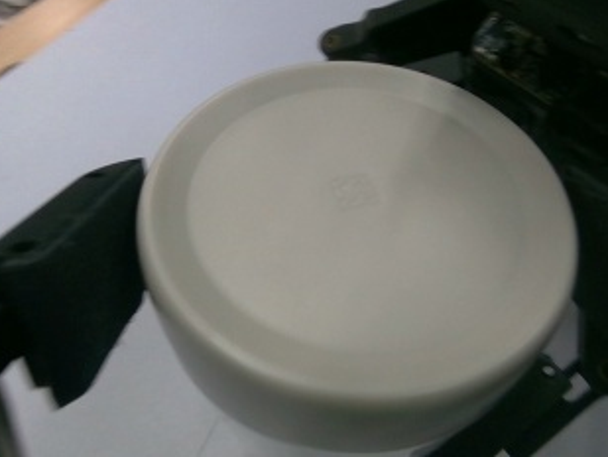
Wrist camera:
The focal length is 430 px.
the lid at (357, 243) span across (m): 0.075
